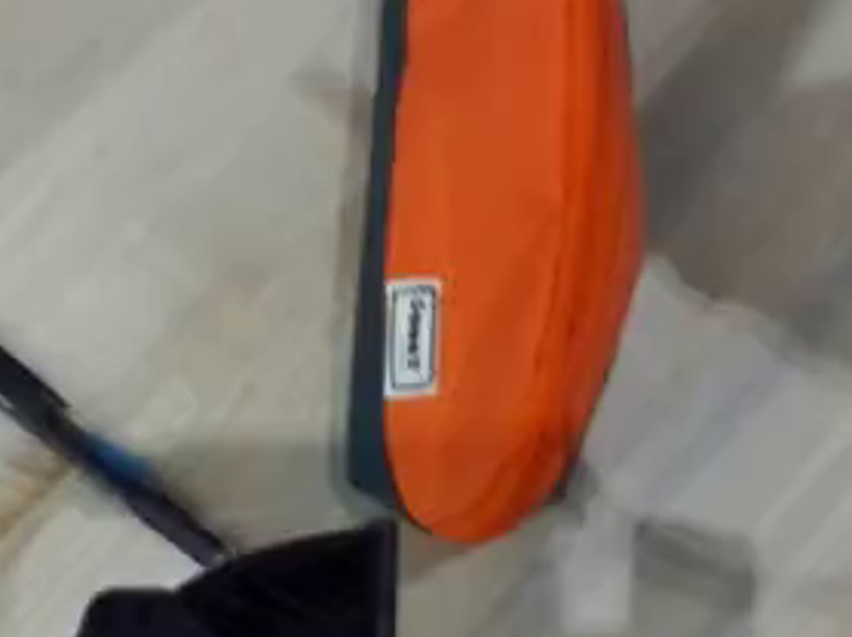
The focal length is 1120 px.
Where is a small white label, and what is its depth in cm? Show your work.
Pixel: (415, 332)
Opposite edges: (412, 280), (412, 396)
Size in pixels = 396 - 280 = 116 px
Physical size ≈ 3.6 cm
Depth = focal length · physical size / size in pixels = 1120 · 3.6 / 116 = 34.8 cm
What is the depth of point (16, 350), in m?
0.38
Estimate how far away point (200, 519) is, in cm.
38.2
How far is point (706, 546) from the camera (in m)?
0.40
